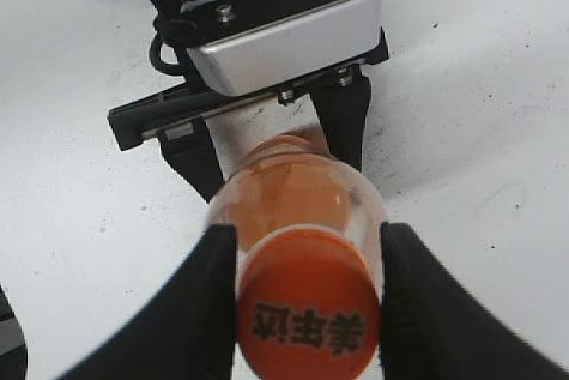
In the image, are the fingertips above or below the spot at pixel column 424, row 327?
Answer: above
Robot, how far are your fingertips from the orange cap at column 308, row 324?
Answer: 1.7 cm
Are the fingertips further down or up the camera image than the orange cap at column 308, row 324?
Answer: up
